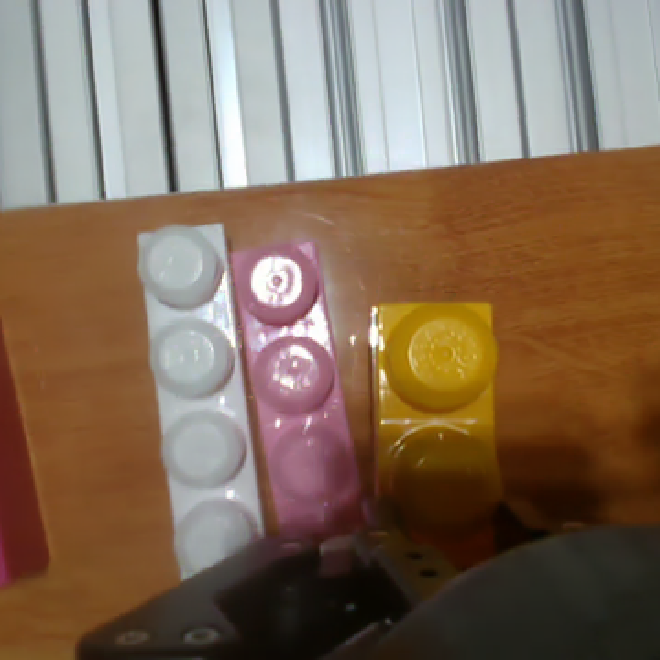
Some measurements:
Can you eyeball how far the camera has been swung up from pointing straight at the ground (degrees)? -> 4 degrees
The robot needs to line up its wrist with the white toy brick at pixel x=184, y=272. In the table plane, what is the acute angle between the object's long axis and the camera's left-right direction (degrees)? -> 82 degrees
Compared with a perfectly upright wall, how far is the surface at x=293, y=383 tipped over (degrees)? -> 85 degrees
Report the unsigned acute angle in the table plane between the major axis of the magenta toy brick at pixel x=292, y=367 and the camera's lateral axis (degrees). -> 79 degrees
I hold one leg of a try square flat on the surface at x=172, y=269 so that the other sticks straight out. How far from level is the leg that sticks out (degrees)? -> 84 degrees
